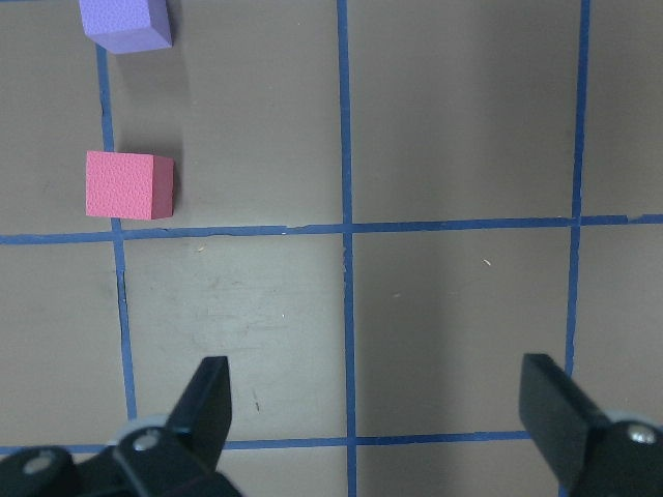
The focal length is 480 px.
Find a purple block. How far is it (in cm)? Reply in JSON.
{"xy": [125, 26], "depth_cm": 41.7}
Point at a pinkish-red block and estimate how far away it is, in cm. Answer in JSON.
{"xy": [127, 185], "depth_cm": 43.9}
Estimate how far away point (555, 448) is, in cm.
12.0
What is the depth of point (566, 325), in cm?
52.7
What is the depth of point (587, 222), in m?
0.512
